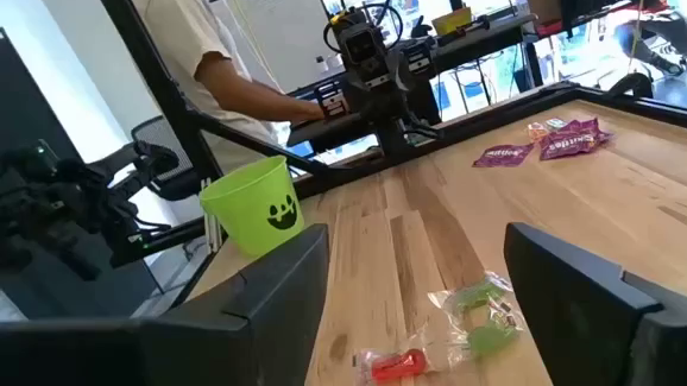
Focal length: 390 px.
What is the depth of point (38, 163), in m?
0.626
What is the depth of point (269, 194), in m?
0.575
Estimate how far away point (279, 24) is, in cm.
311.2
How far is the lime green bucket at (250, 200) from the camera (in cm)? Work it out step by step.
True span ≈ 11.6 cm
Opposite edges: (224, 226), (292, 188)
Apparent span = √((292 − 224)² + (226 − 188)²) = 78 px
Distance from the camera = focal length × true span ÷ apparent span = 390 × 11.6 ÷ 78 = 58.0 cm
